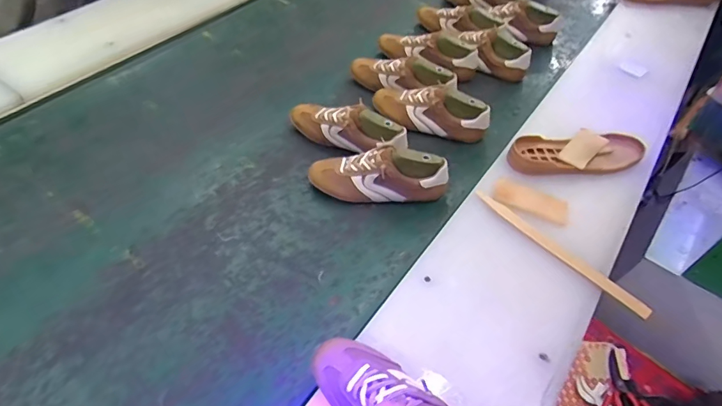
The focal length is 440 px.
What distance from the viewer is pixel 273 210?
802mm

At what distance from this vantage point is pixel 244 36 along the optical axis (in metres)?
1.196

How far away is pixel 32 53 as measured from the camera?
3.281 ft

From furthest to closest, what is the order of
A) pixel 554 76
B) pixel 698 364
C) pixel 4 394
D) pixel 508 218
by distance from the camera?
pixel 554 76
pixel 698 364
pixel 508 218
pixel 4 394

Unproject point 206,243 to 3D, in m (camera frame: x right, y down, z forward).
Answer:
(-0.258, 0.068, 0.738)

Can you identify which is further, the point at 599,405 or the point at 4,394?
the point at 599,405

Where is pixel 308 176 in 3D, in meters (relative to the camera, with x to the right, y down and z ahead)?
(-0.099, -0.050, 0.837)

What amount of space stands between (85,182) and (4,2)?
4.927 feet

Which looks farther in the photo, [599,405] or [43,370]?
[599,405]

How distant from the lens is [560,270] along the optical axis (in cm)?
67.5

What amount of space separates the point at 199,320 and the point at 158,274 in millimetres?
112

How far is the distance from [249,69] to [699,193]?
1.076 metres

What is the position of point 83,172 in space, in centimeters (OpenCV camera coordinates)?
(-52.0, -5.8, 82.6)

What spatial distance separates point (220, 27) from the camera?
1.199 meters

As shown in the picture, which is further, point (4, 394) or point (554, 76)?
point (554, 76)

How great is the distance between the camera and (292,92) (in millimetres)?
1079

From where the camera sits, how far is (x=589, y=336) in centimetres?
92.6

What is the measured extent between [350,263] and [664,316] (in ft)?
1.961

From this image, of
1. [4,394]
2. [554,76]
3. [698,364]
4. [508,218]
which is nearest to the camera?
[4,394]

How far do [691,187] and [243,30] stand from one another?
115.1cm

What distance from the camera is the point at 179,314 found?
0.654m

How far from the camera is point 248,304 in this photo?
67.4cm

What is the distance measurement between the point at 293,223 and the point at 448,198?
29.3 cm
